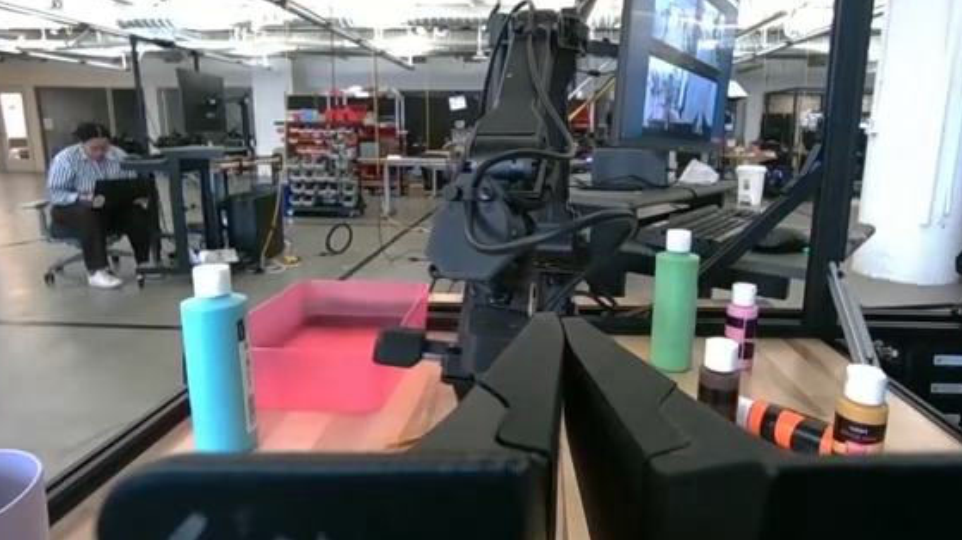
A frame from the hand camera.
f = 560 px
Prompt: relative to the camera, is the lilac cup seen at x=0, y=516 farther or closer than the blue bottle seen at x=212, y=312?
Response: closer

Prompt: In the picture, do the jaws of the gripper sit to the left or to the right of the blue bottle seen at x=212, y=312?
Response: right

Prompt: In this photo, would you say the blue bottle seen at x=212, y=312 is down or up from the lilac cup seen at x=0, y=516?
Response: up

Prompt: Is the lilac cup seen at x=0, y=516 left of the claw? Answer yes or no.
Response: yes

